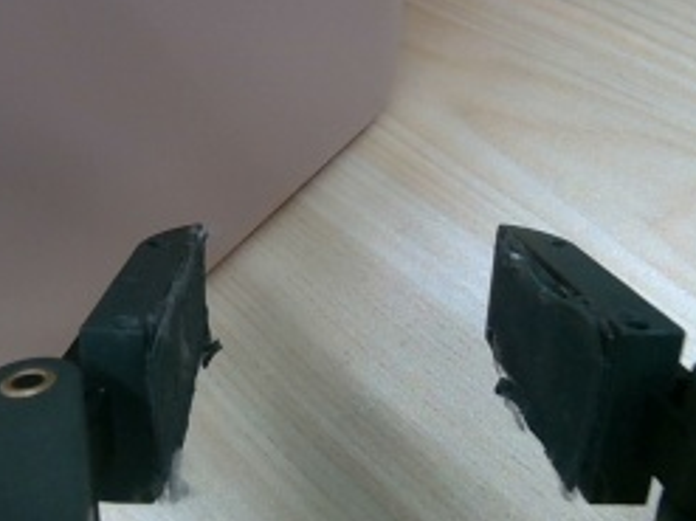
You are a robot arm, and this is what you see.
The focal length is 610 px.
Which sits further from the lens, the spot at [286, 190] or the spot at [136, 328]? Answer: The spot at [286, 190]
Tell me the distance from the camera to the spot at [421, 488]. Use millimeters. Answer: ~130 millimetres
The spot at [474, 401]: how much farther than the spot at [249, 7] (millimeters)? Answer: ~33 millimetres
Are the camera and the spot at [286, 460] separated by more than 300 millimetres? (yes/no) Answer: No
